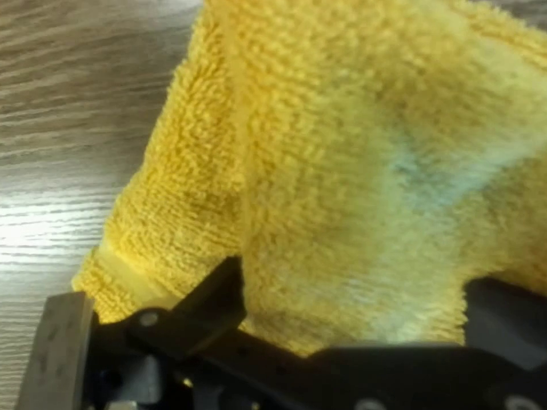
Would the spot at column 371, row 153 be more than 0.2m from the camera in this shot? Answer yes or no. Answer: no
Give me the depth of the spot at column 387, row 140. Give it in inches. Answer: around 4.9in
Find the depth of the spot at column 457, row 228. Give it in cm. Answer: around 12.9cm
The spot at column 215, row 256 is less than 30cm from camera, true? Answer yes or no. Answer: yes
